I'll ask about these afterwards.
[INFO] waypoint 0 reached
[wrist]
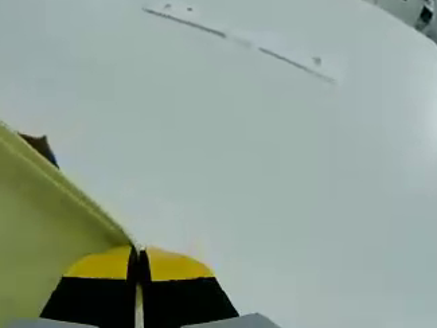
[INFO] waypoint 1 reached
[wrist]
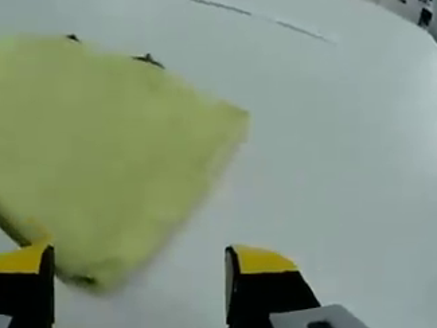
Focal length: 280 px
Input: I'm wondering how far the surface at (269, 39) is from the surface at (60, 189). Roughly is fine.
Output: 0.36 meters
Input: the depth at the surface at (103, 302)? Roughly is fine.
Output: 0.14 meters
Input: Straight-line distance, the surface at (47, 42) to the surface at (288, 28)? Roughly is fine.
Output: 0.38 meters
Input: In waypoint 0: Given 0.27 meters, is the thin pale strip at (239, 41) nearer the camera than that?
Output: no
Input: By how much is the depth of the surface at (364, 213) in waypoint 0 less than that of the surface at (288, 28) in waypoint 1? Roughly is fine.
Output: 0.21 meters
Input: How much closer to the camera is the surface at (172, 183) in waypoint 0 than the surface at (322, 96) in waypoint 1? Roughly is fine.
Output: 0.11 meters
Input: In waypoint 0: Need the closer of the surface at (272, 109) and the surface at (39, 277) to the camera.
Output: the surface at (39, 277)
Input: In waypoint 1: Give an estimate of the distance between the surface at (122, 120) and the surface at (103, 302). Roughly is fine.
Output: 0.15 meters
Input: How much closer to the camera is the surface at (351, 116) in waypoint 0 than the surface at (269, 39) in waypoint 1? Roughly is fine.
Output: 0.09 meters
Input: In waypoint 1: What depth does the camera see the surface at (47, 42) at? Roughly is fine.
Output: 0.30 meters
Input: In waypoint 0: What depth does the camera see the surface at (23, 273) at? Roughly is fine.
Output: 0.12 meters
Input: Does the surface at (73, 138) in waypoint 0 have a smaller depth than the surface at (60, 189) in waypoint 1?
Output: no
